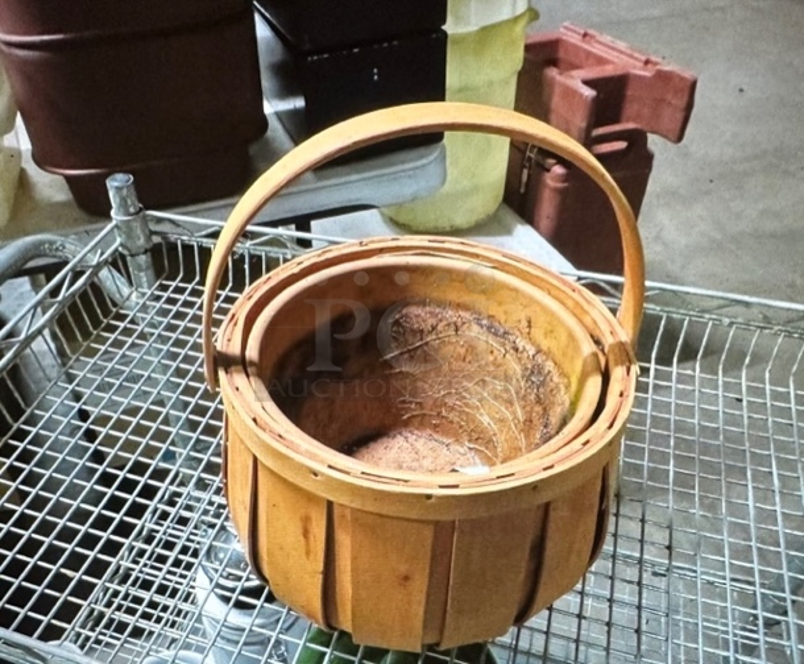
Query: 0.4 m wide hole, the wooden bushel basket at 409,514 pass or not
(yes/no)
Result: Yes.
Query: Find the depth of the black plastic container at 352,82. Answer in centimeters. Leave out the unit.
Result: 126.8
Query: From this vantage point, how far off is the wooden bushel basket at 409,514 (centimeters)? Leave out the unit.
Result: 80.6
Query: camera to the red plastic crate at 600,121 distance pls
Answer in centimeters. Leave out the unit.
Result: 161.8
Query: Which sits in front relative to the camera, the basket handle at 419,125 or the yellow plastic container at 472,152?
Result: basket handle
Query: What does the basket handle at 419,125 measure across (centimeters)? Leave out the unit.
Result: 23.3
